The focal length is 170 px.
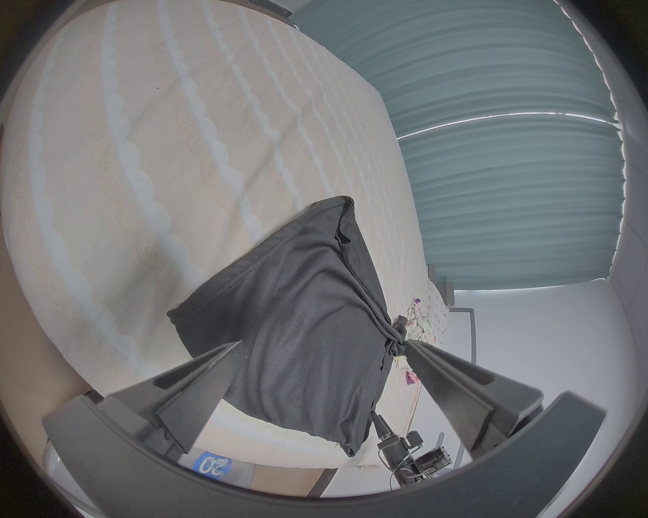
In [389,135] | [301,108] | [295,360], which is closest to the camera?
[295,360]

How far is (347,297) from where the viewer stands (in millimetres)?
287

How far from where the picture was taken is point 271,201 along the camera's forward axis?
0.185 meters

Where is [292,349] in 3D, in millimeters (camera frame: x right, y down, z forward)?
(-36, 104, 186)

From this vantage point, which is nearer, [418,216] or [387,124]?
[387,124]

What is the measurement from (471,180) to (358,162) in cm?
139.6

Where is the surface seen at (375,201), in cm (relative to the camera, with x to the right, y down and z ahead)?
(14.0, -15.4, 44.8)

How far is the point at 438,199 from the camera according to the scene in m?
1.338

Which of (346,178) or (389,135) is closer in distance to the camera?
(346,178)

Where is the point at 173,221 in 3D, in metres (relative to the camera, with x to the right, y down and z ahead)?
(-0.114, -0.029, 0.107)

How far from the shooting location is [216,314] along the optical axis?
12.5cm

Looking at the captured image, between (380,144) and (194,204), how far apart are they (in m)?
0.701

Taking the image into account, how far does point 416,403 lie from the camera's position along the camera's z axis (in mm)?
984

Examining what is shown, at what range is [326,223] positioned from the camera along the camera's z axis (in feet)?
0.835

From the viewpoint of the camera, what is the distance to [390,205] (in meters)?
0.575

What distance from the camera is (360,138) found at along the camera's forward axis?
0.419 meters

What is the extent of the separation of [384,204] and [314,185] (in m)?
0.339

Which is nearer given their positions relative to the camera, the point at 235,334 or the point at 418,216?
the point at 235,334

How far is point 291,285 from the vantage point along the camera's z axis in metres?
0.195

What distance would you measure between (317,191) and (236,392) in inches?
10.41

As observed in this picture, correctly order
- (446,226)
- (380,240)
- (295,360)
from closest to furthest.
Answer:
1. (295,360)
2. (380,240)
3. (446,226)

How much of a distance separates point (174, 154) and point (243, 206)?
0.259ft

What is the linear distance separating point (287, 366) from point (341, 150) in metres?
0.381
